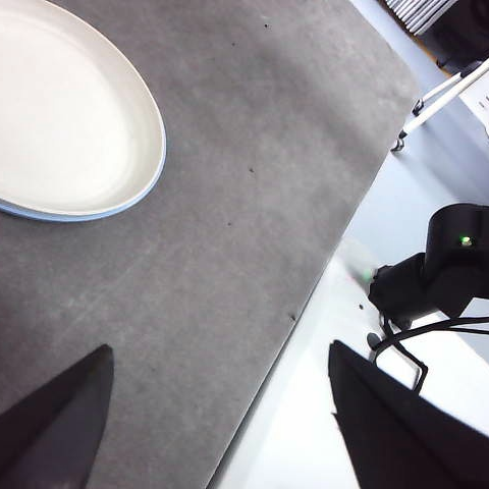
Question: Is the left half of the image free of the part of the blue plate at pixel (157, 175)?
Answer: No.

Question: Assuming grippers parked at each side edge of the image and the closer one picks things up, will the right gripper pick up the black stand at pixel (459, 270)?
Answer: Yes.

